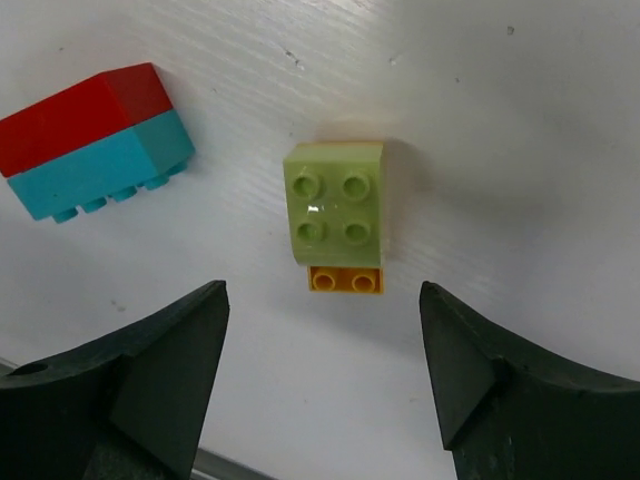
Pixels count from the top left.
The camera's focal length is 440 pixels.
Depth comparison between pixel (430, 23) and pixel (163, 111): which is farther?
Pixel (163, 111).
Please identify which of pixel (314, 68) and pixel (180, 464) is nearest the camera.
Pixel (180, 464).
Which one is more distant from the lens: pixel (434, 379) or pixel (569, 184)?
Pixel (569, 184).
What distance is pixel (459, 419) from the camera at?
9.9 cm.
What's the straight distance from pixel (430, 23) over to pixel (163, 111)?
10.5 cm.
